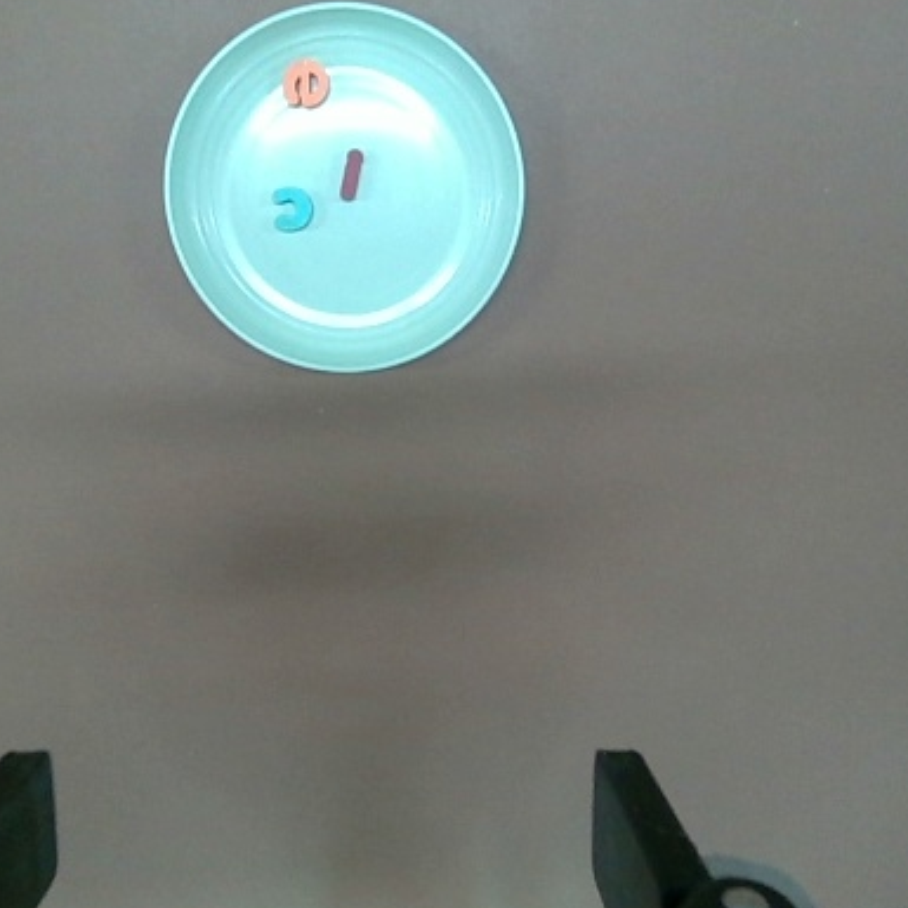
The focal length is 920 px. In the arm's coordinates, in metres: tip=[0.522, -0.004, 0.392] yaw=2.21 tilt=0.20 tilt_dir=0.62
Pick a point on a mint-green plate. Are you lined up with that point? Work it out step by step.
Mint-green plate: pixel (359, 291)
Where the gripper would land: (367, 349)
Error right in the picture: about -0.004 m
Error up in the picture: about 0.032 m
Picture right, in the arm's axes = (cos(yaw), sin(yaw)) = (cos(2.21), sin(2.21)) = (-0.597, 0.803)
Picture up, in the arm's axes = (-sin(yaw), cos(yaw)) = (-0.803, -0.597)
Move = error right * picture right + error up * picture up = -0.004 * (-0.597, 0.803) + 0.032 * (-0.803, -0.597) = (-0.023, -0.022) m
Goal = tip + move = (0.522, -0.004) + (-0.023, -0.022) = (0.499, -0.026) m
Length of the move = sqrt((-0.023)^2 + (-0.022)^2) = 0.032 m
Lined up (within 0.02 m)? 0.032 >= 0.02, so no
